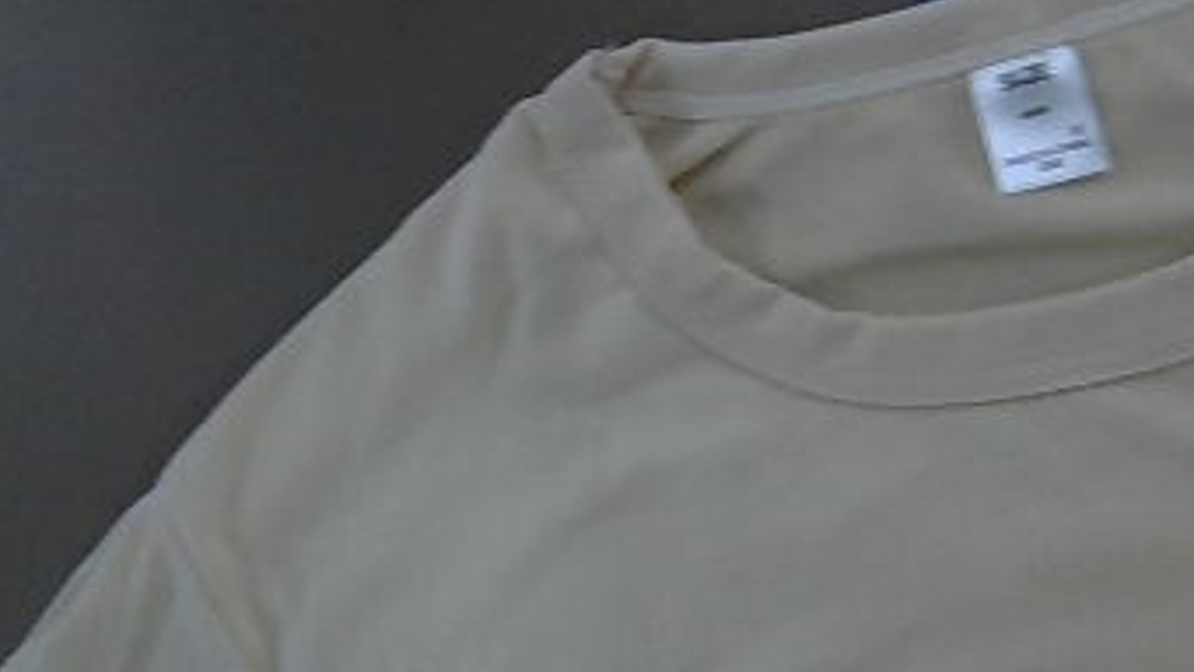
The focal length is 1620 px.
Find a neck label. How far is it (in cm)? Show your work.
Location: (1038, 120)
Endpoints: (1019, 59), (1057, 183)
Apparent size = √((1057 - 1019)² + (183 - 59)²) = 130 px
Real size ≈ 2.5 cm
Depth = focal length × real size / apparent size = 1620 × 2.5 / 130 = 31.2 cm
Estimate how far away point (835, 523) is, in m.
0.318
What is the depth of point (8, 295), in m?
0.387
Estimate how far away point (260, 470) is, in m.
0.358
